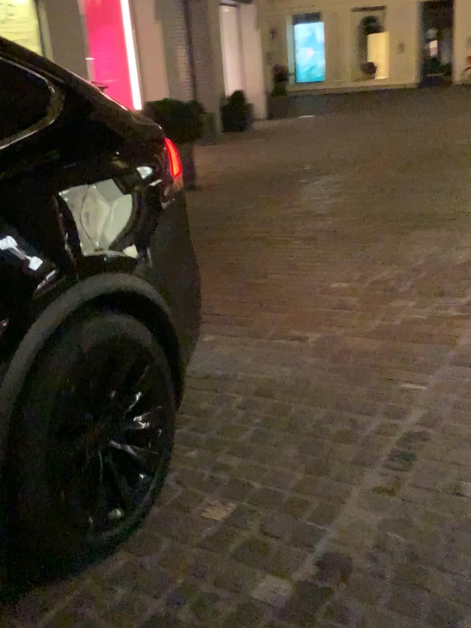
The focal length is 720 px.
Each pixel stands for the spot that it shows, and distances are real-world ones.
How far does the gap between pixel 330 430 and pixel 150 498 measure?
78cm

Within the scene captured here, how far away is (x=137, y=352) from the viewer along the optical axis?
2149mm

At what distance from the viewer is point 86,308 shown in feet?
6.31

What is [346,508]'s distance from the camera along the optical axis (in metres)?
2.26

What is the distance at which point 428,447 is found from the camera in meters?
2.56

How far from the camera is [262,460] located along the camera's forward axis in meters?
2.57

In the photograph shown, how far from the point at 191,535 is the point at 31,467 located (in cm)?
64

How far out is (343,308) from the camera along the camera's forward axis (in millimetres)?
4018

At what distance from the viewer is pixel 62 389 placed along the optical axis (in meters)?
1.85

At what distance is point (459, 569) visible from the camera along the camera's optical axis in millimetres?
1936

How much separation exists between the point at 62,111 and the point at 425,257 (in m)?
3.19

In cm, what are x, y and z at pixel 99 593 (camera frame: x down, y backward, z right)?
(78, -199, -38)

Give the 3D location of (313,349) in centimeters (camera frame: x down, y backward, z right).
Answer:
(17, -351, 38)

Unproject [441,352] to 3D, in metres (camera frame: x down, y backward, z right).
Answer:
(0.18, -3.34, 0.97)

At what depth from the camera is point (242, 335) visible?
3788 mm
